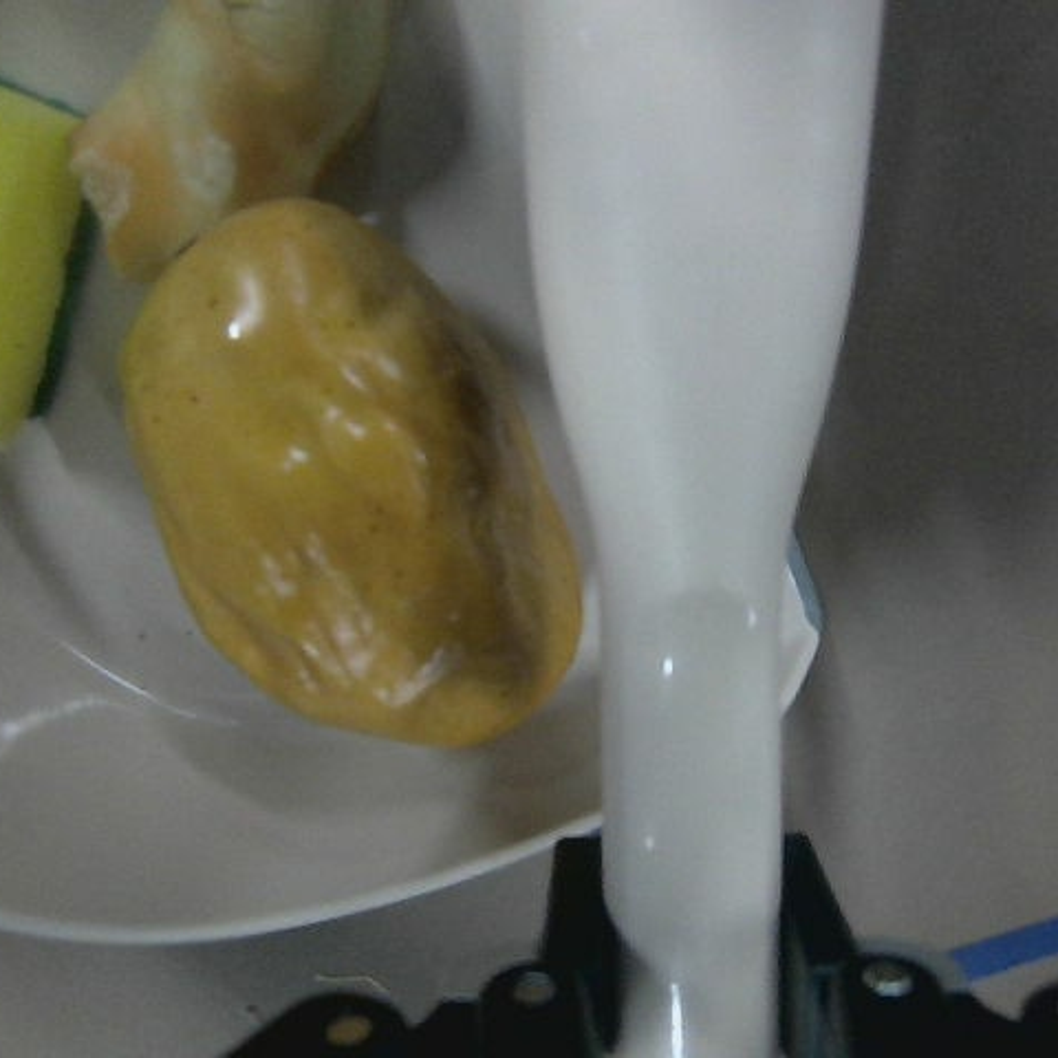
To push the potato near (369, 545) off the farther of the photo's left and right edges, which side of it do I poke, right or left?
Left.
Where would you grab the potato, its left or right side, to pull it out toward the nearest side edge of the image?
Left.
